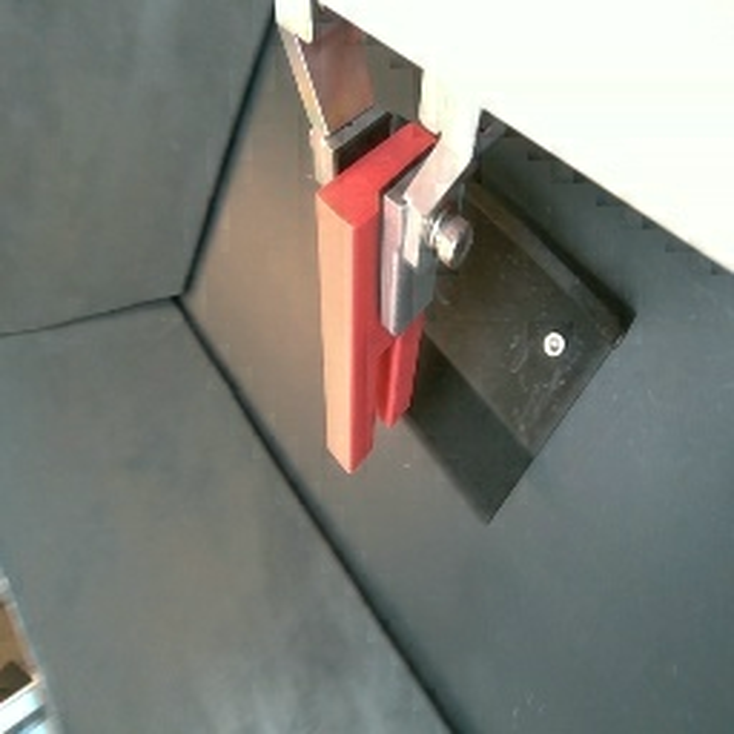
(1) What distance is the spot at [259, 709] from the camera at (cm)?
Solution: Looks like 30.7 cm.
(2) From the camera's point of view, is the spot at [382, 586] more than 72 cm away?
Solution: No.
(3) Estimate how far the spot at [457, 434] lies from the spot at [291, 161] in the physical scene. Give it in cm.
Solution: That's roughly 19.6 cm.
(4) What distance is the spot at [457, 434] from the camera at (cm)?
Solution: About 25.7 cm from the camera.
